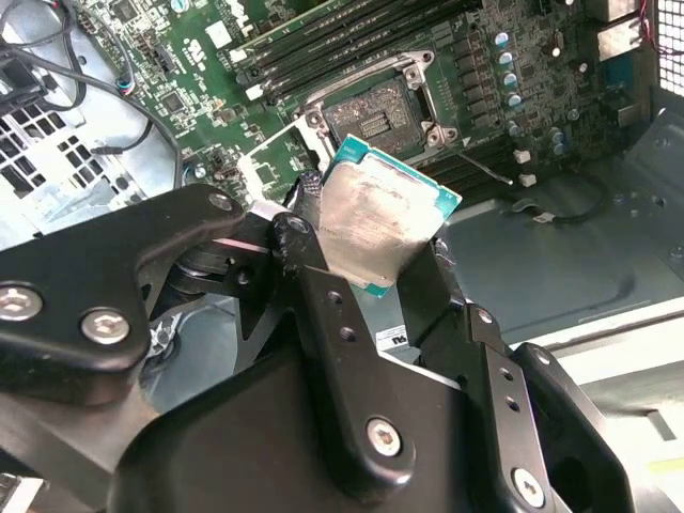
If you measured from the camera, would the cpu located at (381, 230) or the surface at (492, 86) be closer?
The cpu located at (381, 230)
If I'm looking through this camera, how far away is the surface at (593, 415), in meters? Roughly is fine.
0.10 m
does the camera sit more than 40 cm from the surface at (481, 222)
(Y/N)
N
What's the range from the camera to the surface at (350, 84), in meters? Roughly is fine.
0.28 m
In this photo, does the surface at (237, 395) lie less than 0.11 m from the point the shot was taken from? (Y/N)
Y
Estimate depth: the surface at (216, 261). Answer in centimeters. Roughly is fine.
10 cm
